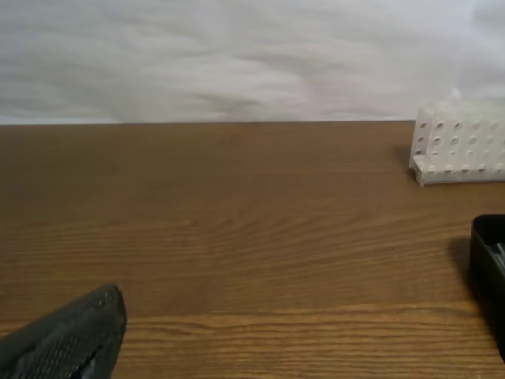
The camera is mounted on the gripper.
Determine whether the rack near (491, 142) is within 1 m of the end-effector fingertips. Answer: yes
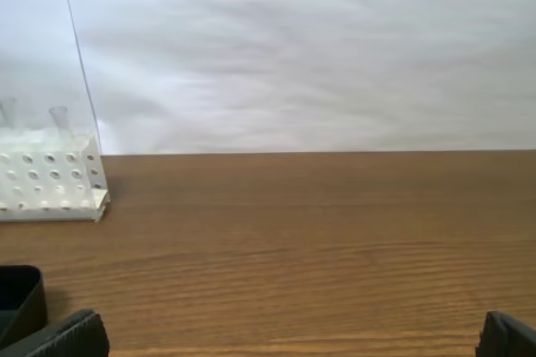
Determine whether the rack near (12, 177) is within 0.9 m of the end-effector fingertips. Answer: yes
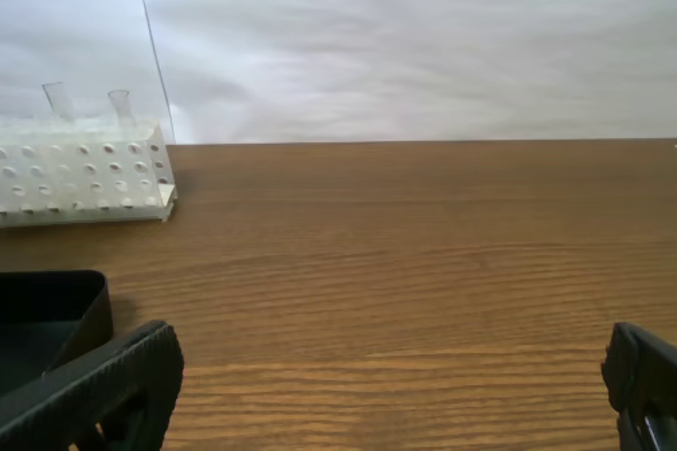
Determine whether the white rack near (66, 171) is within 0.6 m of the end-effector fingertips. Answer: yes
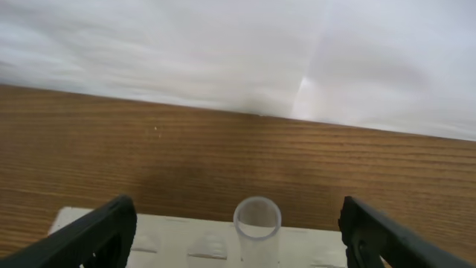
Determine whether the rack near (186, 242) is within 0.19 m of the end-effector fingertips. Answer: yes
